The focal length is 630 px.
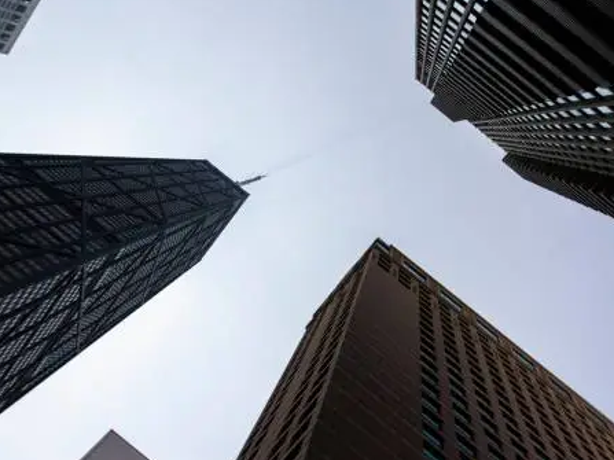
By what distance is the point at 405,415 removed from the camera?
120ft

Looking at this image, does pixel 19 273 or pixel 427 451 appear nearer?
pixel 427 451

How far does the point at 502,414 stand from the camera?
51.4 m

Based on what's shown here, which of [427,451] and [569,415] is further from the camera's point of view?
[569,415]

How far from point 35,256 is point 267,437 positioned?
47.6 metres

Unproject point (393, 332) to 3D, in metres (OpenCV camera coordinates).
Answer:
(6.72, 7.99, 48.86)

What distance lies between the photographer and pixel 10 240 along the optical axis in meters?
73.8

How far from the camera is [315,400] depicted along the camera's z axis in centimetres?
3525

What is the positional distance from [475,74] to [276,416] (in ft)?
141

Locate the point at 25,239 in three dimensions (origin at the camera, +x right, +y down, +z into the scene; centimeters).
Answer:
(-3363, 116, 7671)

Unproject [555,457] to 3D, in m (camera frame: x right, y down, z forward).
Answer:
(20.13, 18.46, 50.58)

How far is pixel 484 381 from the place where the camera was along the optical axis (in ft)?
185

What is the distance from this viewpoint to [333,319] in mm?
56896

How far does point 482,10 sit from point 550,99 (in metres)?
9.09

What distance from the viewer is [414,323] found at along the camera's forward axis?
179ft

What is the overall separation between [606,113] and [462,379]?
23644 millimetres

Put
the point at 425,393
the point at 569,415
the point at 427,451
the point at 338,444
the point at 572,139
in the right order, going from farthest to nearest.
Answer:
the point at 569,415
the point at 572,139
the point at 425,393
the point at 427,451
the point at 338,444

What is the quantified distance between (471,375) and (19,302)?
5041 cm

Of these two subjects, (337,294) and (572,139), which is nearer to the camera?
(572,139)

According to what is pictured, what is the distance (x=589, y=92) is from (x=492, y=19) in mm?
10407

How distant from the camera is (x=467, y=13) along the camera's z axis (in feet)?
175

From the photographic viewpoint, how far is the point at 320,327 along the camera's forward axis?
6071cm

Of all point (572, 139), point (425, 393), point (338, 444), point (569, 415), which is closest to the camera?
point (338, 444)
